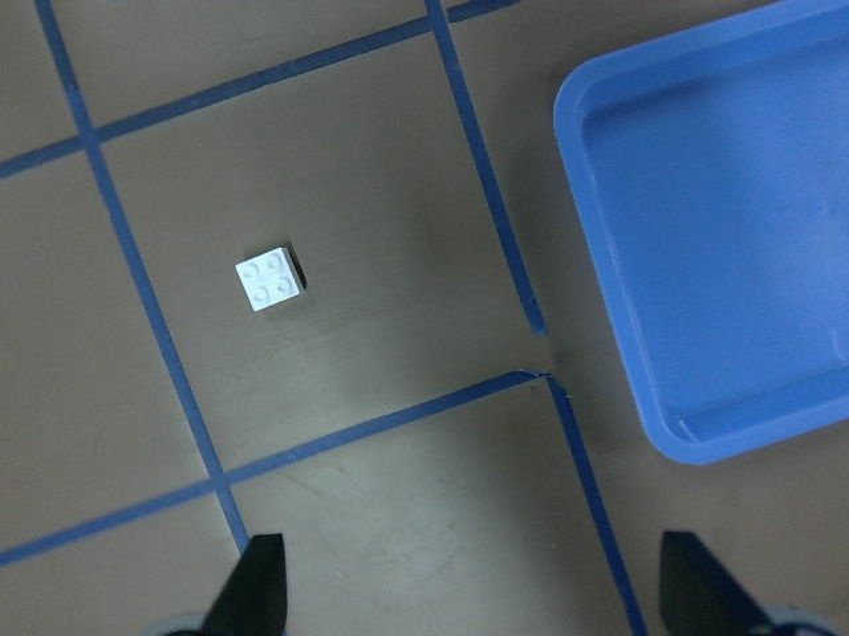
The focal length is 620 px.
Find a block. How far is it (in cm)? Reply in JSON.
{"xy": [271, 281], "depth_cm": 39.9}
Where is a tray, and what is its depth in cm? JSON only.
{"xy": [690, 445], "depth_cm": 39.0}
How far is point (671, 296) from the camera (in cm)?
41.6
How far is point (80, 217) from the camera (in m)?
0.404
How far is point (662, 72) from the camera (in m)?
0.386
